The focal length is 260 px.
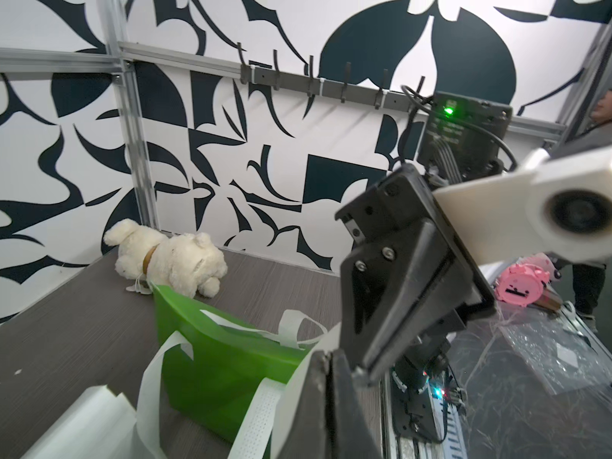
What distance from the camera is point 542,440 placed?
433 mm

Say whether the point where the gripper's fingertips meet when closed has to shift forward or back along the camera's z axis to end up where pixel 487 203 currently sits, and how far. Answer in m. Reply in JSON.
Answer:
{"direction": "forward", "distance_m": 0.030}

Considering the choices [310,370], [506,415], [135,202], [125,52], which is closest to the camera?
[310,370]

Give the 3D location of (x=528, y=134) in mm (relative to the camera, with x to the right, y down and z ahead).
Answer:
(482, -193, 518)

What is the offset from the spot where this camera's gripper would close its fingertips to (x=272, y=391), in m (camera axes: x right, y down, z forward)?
(-0.037, 0.091, 0.146)

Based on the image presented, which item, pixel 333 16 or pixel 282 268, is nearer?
pixel 333 16

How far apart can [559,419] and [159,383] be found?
679 mm

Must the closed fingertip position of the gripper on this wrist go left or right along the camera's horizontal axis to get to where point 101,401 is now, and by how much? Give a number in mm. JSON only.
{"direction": "left", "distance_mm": 156}

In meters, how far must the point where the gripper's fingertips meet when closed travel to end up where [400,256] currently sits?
0.063

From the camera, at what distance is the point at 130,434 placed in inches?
8.17

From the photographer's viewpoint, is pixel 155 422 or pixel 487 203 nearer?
pixel 487 203

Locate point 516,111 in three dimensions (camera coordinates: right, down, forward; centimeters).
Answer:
(45.9, -24.2, 52.1)

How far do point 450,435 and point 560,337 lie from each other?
0.453m

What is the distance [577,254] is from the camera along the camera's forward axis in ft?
0.316

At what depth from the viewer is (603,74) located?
43.3cm

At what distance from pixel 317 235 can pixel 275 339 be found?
47.6cm

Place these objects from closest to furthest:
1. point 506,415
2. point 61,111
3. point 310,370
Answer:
point 310,370 < point 506,415 < point 61,111

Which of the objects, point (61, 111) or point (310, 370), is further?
point (61, 111)

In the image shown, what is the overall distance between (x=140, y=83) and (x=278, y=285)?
0.603m

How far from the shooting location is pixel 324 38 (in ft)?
1.771

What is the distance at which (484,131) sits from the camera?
17.8 centimetres

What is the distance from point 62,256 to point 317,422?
0.804 m

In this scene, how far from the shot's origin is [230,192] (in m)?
0.769

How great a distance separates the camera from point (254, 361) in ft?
0.855

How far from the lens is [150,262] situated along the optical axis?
576 mm

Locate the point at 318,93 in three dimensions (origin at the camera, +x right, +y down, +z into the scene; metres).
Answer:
(0.030, -0.286, 0.566)

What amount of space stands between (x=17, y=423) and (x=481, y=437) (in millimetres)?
712
